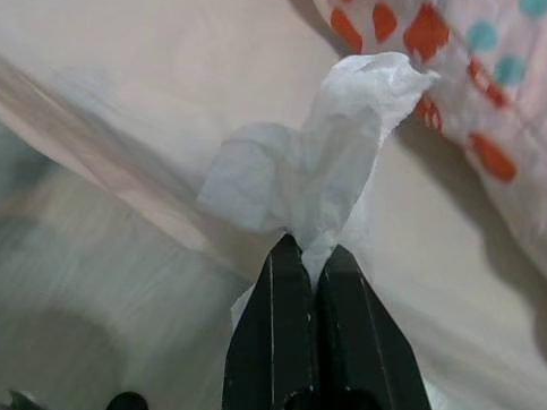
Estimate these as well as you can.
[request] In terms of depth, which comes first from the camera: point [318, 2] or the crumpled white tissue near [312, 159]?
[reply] crumpled white tissue near [312, 159]
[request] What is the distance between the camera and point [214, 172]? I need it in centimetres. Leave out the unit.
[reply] 11.9
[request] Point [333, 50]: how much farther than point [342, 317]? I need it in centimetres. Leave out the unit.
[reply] 23.9
